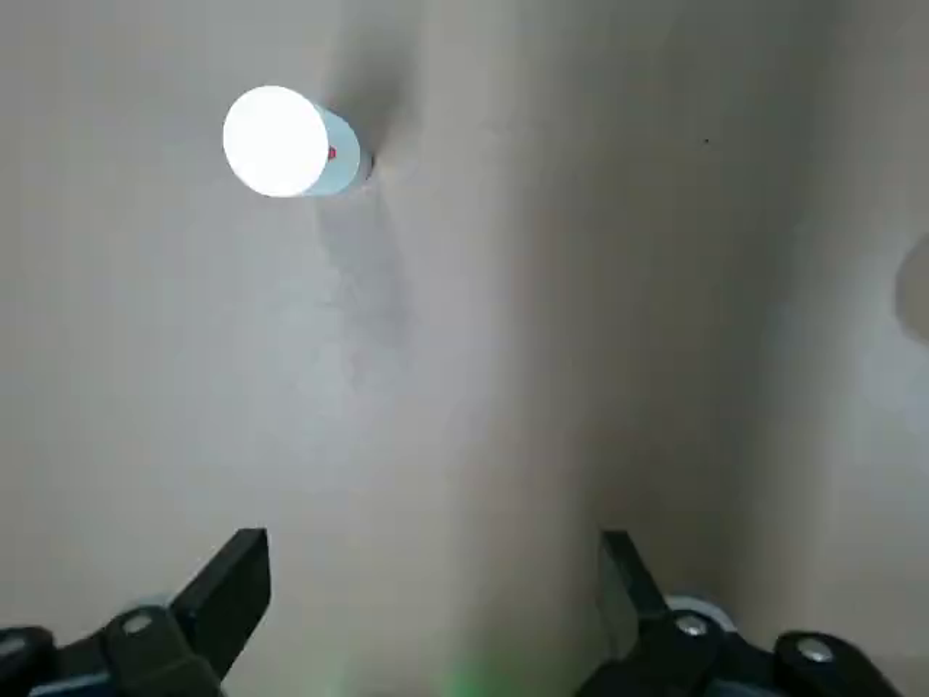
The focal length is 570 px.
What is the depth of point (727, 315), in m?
0.53
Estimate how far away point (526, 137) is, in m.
0.48
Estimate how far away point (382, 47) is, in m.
0.46
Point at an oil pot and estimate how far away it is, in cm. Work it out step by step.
Location: (275, 141)
Endpoints: (268, 195), (318, 105)
Span in the image = √((318 − 268)² + (195 − 105)²) = 103 px
Real span ≈ 5.8 cm
Depth = focal length × real span ÷ span in the image = 570 × 5.8 ÷ 103 = 32.1 cm
